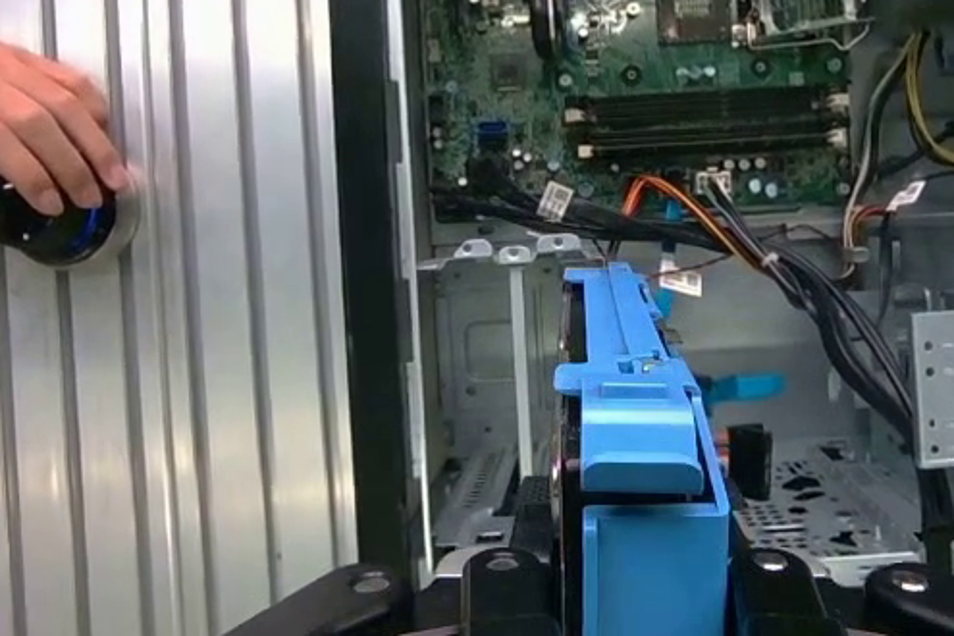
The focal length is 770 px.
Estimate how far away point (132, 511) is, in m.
0.46
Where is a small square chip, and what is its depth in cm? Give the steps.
Position in the image: (690, 0)
Edges: (658, 8), (729, 8)
Apparent size = 729 - 658 = 71 px
True size: about 4.1 cm
Depth = focal length * true size / apparent size = 770 * 4.1 / 71 = 44.5 cm
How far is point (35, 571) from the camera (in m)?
0.46
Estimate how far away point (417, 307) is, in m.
0.29
